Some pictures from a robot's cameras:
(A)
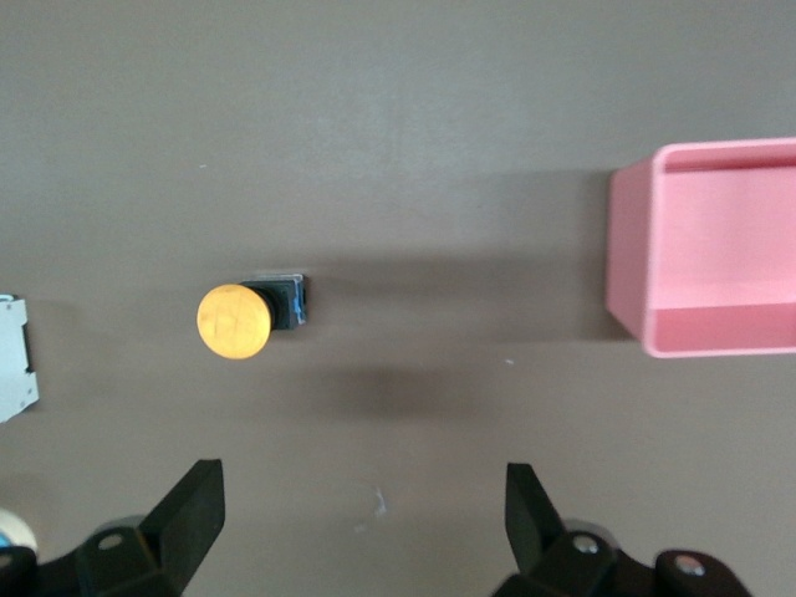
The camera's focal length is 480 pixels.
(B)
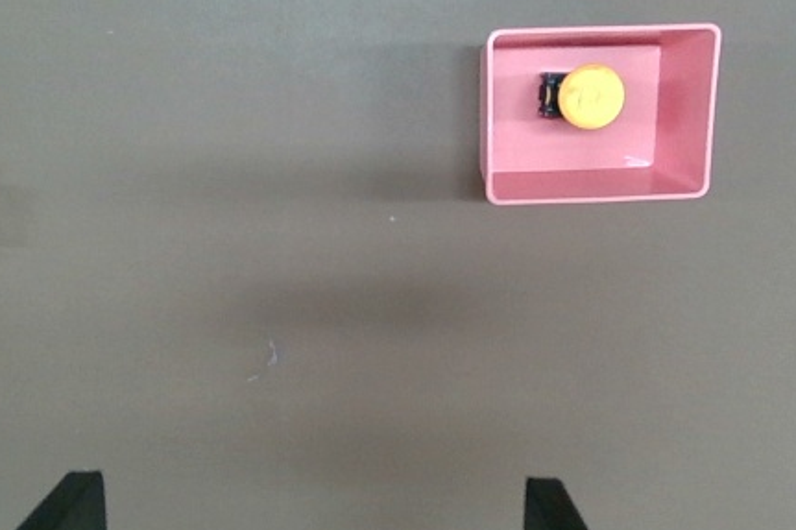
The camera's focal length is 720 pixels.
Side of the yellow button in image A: left.
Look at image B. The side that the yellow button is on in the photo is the right.
